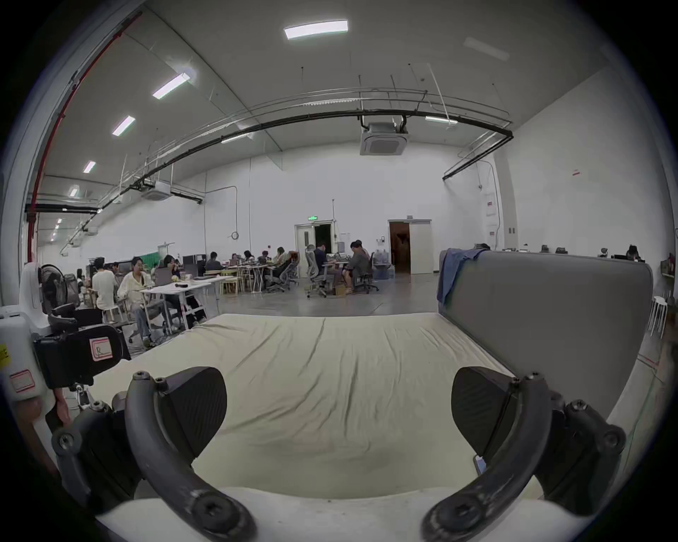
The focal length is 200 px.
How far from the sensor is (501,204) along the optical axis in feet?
17.956

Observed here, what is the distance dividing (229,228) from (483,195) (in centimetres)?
1070.5

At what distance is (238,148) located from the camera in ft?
20.537

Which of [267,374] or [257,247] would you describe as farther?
[257,247]

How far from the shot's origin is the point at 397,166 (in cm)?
689.6

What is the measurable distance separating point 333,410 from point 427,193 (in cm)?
800.4

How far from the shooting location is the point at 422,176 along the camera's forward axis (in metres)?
6.853

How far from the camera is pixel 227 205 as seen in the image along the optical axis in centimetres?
752.9

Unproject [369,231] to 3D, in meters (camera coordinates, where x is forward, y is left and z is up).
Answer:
(7.260, -1.145, 1.456)

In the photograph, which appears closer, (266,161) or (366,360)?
(366,360)

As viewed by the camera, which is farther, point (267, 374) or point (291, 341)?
point (291, 341)

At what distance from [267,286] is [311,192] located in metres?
4.041

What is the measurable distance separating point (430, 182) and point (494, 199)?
2.626 m

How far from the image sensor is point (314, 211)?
733.7cm

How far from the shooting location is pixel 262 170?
7.279 meters

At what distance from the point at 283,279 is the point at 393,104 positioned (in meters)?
5.793

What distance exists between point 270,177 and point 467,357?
8.465 metres

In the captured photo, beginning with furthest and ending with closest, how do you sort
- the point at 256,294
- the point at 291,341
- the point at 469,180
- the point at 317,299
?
1. the point at 469,180
2. the point at 256,294
3. the point at 317,299
4. the point at 291,341

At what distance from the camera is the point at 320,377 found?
2.580 feet

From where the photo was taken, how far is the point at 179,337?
1.105 meters

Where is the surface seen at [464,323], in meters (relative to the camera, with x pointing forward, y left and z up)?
(1.048, -0.765, -0.318)

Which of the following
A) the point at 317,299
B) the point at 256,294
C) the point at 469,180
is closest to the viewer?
the point at 317,299

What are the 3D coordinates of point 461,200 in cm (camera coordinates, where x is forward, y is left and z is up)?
(680.3, -493.2, 283.9)
